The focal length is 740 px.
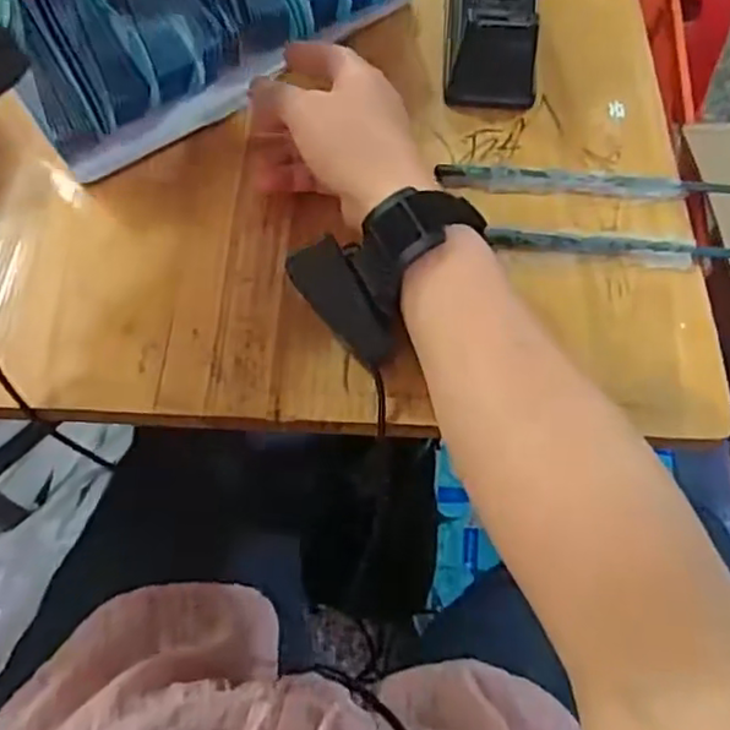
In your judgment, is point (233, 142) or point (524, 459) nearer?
point (524, 459)

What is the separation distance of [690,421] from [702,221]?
2.201 ft

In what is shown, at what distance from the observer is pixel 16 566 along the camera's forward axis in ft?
3.451

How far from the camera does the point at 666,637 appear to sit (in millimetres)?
289

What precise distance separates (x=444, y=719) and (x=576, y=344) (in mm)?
262

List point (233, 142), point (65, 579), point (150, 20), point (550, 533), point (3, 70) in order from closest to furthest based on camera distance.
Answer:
point (550, 533) → point (3, 70) → point (150, 20) → point (233, 142) → point (65, 579)

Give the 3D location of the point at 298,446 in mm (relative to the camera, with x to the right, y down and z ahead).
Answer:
(-62, 71, 707)

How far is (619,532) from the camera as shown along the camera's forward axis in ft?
0.981

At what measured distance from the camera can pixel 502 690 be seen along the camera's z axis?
1.657 ft

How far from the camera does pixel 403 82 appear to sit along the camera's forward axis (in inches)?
19.02

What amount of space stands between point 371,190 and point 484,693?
338mm

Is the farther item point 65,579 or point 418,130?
point 65,579

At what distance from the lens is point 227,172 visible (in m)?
0.456

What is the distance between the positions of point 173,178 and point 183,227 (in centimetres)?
4.1

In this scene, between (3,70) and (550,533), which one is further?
(3,70)

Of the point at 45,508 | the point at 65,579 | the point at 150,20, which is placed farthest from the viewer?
the point at 45,508

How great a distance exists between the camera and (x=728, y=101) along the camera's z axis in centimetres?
150.1

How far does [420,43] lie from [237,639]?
1.422 ft

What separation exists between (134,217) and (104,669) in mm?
290

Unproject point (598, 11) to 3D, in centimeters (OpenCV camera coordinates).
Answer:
(17.4, -26.5, 52.1)

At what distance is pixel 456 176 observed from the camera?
17.47 inches

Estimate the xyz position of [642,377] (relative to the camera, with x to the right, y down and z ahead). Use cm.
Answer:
(14.7, 0.4, 39.6)

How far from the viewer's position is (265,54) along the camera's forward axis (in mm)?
472
